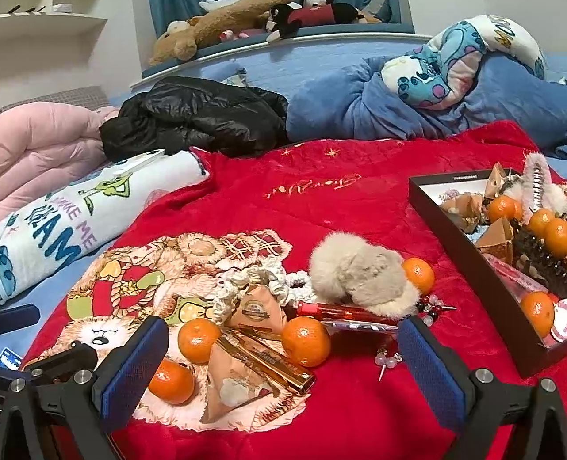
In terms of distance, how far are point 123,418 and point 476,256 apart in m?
0.266

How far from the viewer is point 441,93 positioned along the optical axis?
0.600m

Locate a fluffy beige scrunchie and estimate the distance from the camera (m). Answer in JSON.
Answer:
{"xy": [359, 277], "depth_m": 0.196}

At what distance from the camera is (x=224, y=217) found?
1.435 ft

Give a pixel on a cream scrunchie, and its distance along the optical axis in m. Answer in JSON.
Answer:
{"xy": [253, 281], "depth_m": 0.216}

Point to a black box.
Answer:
(453,220)

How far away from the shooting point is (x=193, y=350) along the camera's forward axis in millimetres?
194

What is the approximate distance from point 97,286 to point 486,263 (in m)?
0.416

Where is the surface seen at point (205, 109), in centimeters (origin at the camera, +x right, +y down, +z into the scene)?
(-23.8, -37.1, 75.2)

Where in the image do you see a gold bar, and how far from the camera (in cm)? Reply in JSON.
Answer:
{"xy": [271, 357], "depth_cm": 18.9}

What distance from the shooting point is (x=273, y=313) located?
211mm

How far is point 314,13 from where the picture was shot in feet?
3.244

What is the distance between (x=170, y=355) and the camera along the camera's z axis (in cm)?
20.5

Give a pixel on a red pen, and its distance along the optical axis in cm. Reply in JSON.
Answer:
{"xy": [336, 312], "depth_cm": 19.9}

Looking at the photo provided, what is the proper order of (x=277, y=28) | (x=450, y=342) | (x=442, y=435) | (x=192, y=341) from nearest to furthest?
1. (x=442, y=435)
2. (x=450, y=342)
3. (x=192, y=341)
4. (x=277, y=28)

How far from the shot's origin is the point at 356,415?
0.139 metres

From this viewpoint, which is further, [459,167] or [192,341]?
[459,167]

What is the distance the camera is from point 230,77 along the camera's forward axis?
112.8 centimetres

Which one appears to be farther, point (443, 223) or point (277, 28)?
point (277, 28)

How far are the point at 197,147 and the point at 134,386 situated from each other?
733 mm

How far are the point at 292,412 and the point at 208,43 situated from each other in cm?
152.8

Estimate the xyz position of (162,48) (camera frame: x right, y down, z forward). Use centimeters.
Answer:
(-66.9, -101.2, 115.4)
